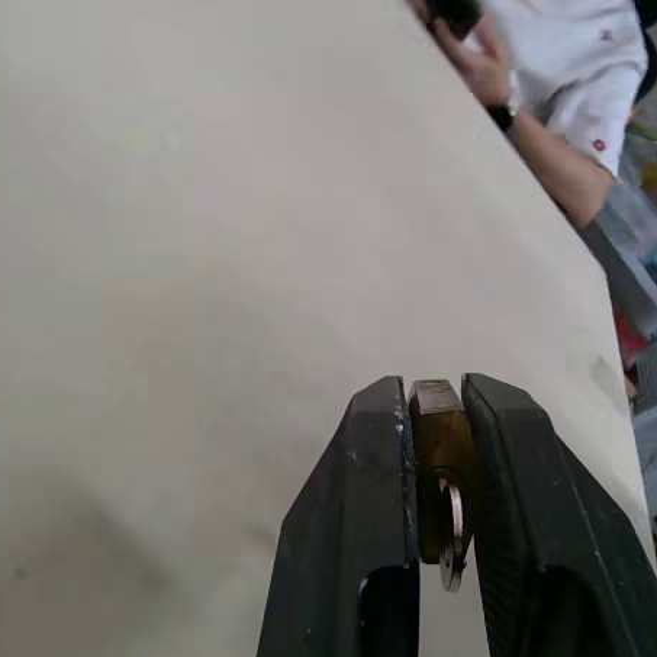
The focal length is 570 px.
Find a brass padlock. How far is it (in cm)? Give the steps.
Position in the image: (435, 424)
Edge pixels: (439, 380), (454, 590)
Size in the image = √((454 - 439)² + (590 - 380)²) = 211 px
Actual size ≈ 3.2 cm
Depth = focal length · actual size / size in the image = 570 · 3.2 / 211 = 8.6 cm
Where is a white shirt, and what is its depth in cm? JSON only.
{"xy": [569, 73], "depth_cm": 83.9}
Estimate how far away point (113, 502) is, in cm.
10.9
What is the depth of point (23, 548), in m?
0.094
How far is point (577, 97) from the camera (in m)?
0.842
